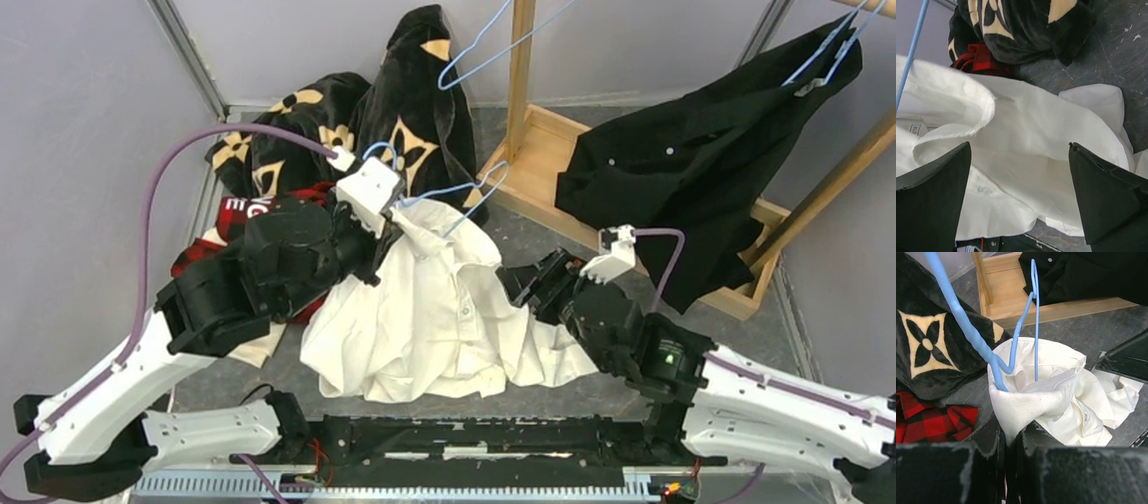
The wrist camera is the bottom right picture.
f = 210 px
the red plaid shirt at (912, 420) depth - 16 in
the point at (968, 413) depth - 18 in
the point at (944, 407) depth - 18 in
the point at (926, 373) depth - 17 in
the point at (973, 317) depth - 16 in
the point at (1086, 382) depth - 17 in
